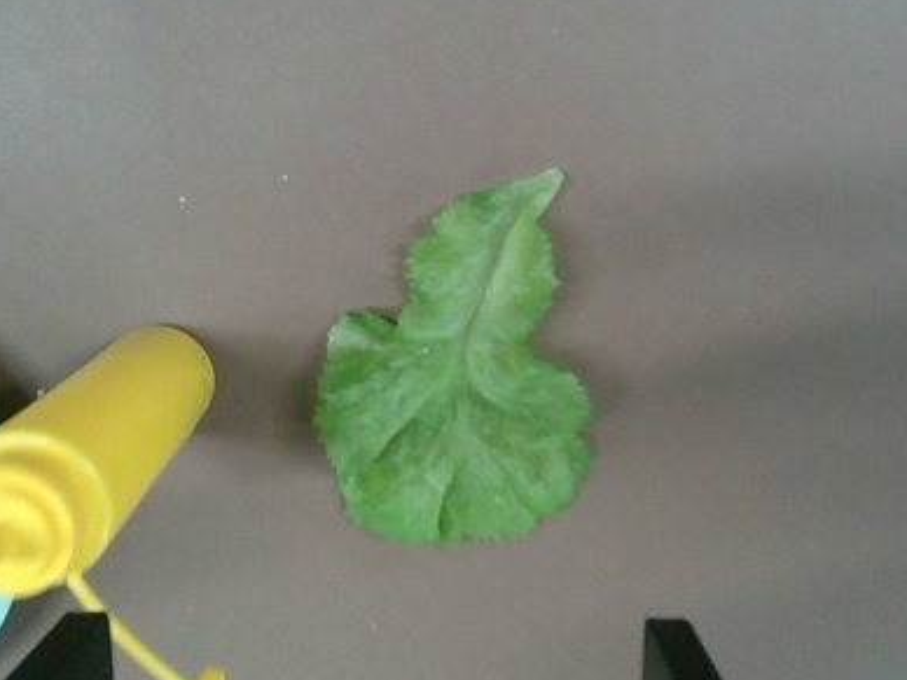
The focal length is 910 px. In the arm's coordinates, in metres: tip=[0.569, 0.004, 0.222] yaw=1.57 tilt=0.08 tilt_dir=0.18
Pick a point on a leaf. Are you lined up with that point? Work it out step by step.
Leaf: at (452, 433)
Spot straight below the gripper: (405, 349)
Error right in the image ≈ 0.019 m
Error up in the image ≈ -0.038 m
Image right, in the arm's axes = (cos(yaw), sin(yaw)) = (cos(1.57), sin(1.57)) = (0.001, 1.000)
Image up, in the arm's axes = (-sin(yaw), cos(yaw)) = (-1.000, 0.001)
Move = error right × image right + error up × image up = 0.019 × (0.001, 1.000) + (-0.038) × (-1.000, 0.001) = (0.038, 0.019) m
Target = tip + move = (0.569, 0.004) + (0.038, 0.019) = (0.607, 0.023) m
Length of the move = √(0.038² + 0.019²) = 0.042 m
Lined up (within 0.02 m)? 0.042 ≥ 0.02, so no
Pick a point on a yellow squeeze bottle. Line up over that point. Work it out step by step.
Yellow squeeze bottle: at (36, 498)
Spot straight below the gripper: (405, 349)
Error right in the image ≈ -0.096 m
Error up in the image ≈ -0.004 m
Image right, in the arm's axes = (cos(yaw), sin(yaw)) = (cos(1.57), sin(1.57)) = (0.001, 1.000)
Image up, in the arm's axes = (-sin(yaw), cos(yaw)) = (-1.000, 0.001)
Move = error right × image right + error up × image up = -0.096 × (0.001, 1.000) + (-0.004) × (-1.000, 0.001) = (0.004, -0.096) m
Target = tip + move = (0.569, 0.004) + (0.004, -0.096) = (0.573, -0.092) m
Length of the move = √(0.004² + (-0.096)²) = 0.096 m
Lined up before moving (within 0.02 m)? 0.096 ≥ 0.02, so no
